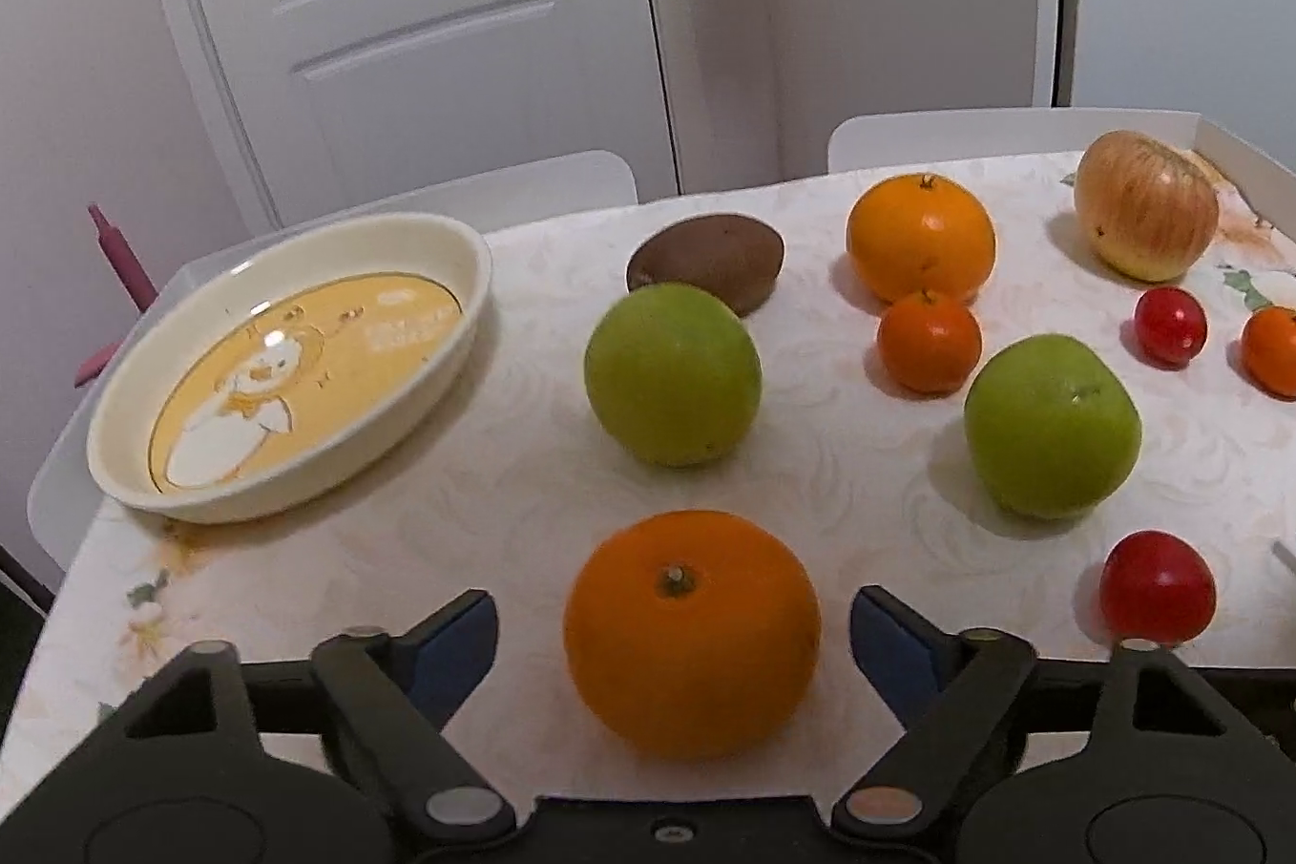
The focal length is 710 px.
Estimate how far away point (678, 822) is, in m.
0.06
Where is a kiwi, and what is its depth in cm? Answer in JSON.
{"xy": [704, 260], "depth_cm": 26.5}
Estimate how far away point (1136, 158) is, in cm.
24.2
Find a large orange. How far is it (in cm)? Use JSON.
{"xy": [689, 632], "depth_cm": 13.9}
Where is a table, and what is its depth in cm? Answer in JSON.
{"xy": [513, 502], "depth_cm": 22.8}
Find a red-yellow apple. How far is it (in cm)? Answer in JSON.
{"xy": [1146, 205], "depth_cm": 24.2}
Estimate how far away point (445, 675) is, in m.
0.12
